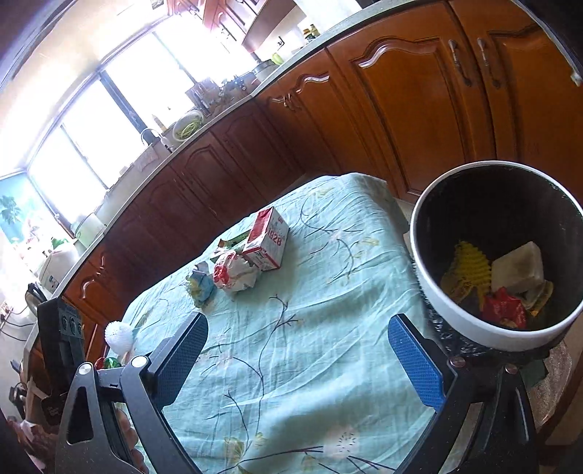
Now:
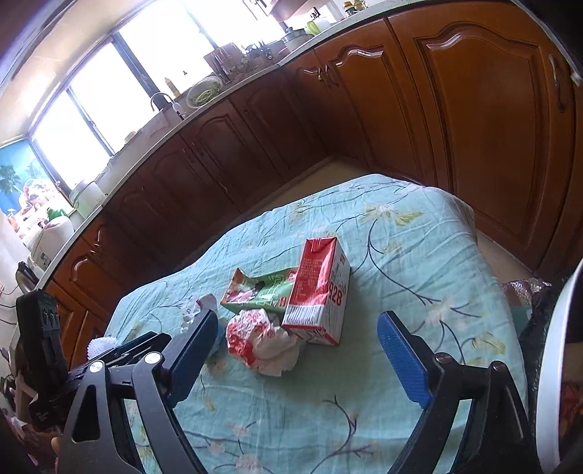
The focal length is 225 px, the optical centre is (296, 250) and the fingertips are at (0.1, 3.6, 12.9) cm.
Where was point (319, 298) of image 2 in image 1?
[262, 236]
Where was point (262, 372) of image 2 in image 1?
[234, 289]
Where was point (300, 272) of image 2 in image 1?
[253, 227]
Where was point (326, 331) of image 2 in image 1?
[266, 252]
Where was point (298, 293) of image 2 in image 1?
[251, 236]
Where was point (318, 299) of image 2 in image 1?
[262, 237]
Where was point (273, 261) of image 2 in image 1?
[242, 229]
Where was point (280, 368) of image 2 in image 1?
[243, 282]
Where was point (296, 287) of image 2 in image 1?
[251, 235]
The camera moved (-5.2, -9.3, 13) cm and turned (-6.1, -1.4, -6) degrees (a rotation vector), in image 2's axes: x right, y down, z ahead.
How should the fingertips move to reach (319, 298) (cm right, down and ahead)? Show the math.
Same point in image 1: (262, 236)
Lens distortion: small
Without the rotation = (262, 236) rotated by (6.1, 1.4, 6) degrees = (270, 209)
Disparity in y = 209 - 298 = -89 px
Pixels from centre = 209 - 250 = -41 px
Depth = (focal length × move down - pixels from centre × move ahead) / disparity = (225 × (-9.3) - (-41) × 13) / (-89) = (-2092.5 - (-533)) / (-89) = -1559.5 / (-89) = 17.5 cm
Right of the camera = (x - centre x) × depth / focal length = (319 - 296) × 17.5 / 225 = 1.8 cm
Down from the camera = (y - centre y) × depth / focal length = (298 - 250) × 17.5 / 225 = 3.7 cm
From the fingertips = (right, down, depth) - fingertips = (1.8, 3.7, 17.5) - (0.1, 3.6, 12.9) = (1.7, 0.1, 4.6) cm
Between the fingers? no
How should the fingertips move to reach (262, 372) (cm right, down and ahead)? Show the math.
Same point in image 1: (234, 289)
Lens distortion: too large to triangulate
Depth ≈ 16.8 cm
Right of the camera ≈ -2.8 cm
Down from the camera ≈ 10.3 cm
From the fingertips = (right, down, depth) - fingertips = (-2.8, 10.3, 16.8) - (0.1, 3.6, 12.9) = (-2.9, 6.7, 3.9) cm
Between the fingers? no
